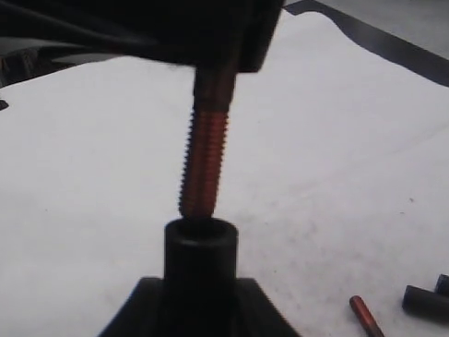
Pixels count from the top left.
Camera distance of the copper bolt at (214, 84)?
Around 4.0 in
